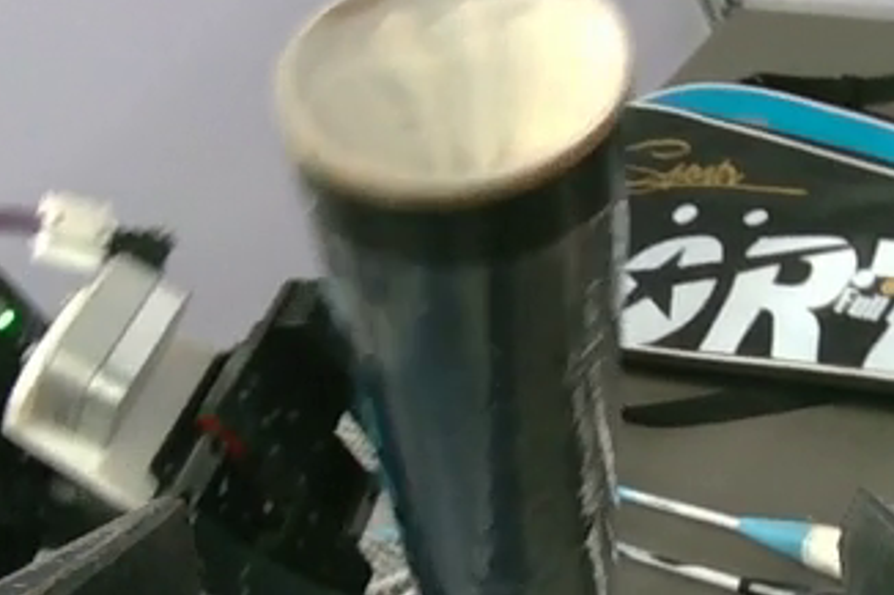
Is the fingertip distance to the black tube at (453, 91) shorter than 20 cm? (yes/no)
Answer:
yes
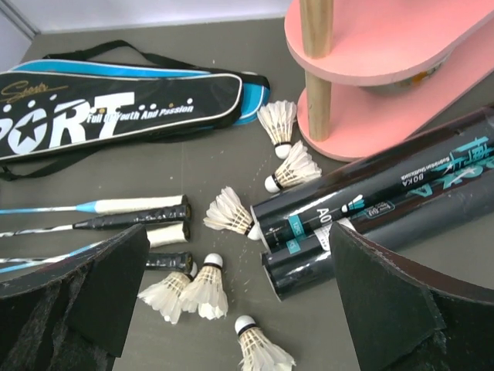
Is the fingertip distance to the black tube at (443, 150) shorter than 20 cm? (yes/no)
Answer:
no
